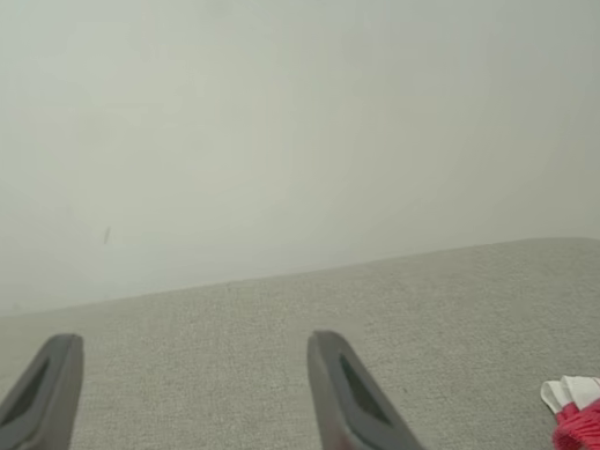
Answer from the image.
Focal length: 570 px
1. What's the range from the camera to the surface at 589,398? Roughly is fine.
Approximately 27 cm.
2. quick q: the surface at 567,349 under 20 cm from the cam? Yes or no?
No.
3. What's the range from the camera to the surface at 439,427? Roughly is fine.
Approximately 28 cm.
4. The surface at 139,196 is it farther from camera than the surface at 346,308? Yes or no?
Yes.
5. How much greater is the camera distance to the surface at 34,115 than to the surface at 244,417? Roughly is fine.
Approximately 23 cm.
